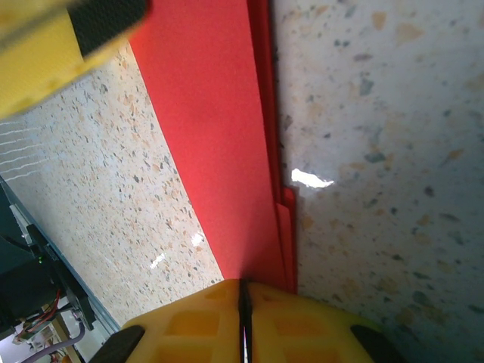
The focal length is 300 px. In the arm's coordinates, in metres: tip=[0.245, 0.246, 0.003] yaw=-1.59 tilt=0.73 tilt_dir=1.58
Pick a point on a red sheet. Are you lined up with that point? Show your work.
Red sheet: pixel (193, 51)
Spot straight below the gripper: (250, 292)
Offset right in the image: about -0.013 m
Offset up in the image: about 0.070 m
Image right, in the arm's axes = (cos(yaw), sin(yaw)) = (cos(-1.59), sin(-1.59)) = (-0.019, -1.000)
Image up, in the arm's axes = (-sin(yaw), cos(yaw)) = (1.000, -0.019)
Move = offset right * image right + offset up * image up = -0.013 * (-0.019, -1.000) + 0.070 * (1.000, -0.019) = (0.070, 0.012) m
Target = tip + move = (0.245, 0.246) + (0.070, 0.012) = (0.315, 0.258) m
Length of the move = sqrt(0.070^2 + 0.012^2) = 0.071 m
Lined up (within 0.02 m)? 0.071 >= 0.02, so no
